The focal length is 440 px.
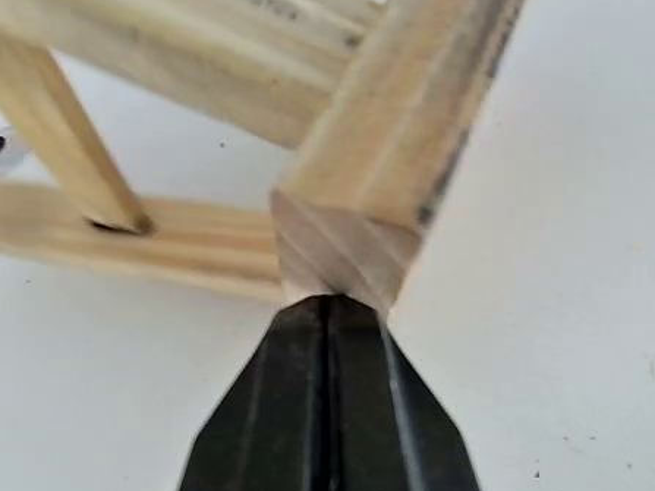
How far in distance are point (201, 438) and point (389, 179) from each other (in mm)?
52

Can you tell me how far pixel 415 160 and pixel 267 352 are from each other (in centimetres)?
4.3

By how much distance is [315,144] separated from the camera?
8.6 cm

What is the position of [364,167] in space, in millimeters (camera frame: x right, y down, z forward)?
(6, -14, 81)

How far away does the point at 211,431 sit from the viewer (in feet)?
0.19

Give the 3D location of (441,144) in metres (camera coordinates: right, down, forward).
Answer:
(0.021, -0.019, 0.086)

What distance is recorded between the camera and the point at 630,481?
0.474ft

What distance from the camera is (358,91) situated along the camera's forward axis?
3.66 inches

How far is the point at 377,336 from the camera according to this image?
2.79 inches

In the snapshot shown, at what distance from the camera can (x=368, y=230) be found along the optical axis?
3.07 inches

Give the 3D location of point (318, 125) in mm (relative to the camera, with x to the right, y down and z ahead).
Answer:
(-2, -23, 89)

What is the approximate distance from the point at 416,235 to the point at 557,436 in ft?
0.40

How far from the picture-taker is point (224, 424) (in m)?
0.06

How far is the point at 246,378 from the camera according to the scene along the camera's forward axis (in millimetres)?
65

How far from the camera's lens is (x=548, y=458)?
15.1 centimetres
